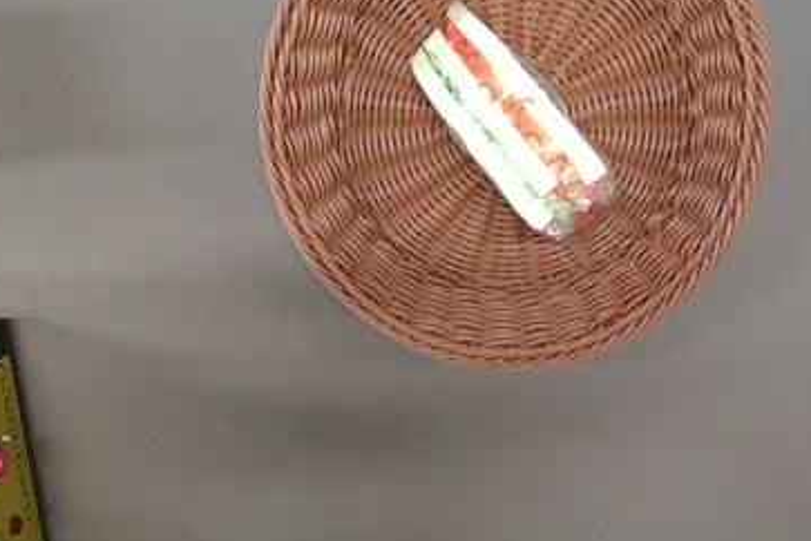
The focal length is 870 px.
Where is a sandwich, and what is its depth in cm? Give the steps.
Position in the image: (512, 119)
Opposite edges: (470, 153), (548, 89)
Apparent size = √((548 − 470)² + (153 − 89)²) = 101 px
Real size ≈ 5.2 cm
Distance from the camera = focal length × real size ÷ apparent size = 870 × 5.2 ÷ 101 = 44.8 cm
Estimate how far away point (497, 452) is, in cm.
63.2
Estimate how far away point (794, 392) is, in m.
0.61
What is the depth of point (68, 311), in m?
0.60
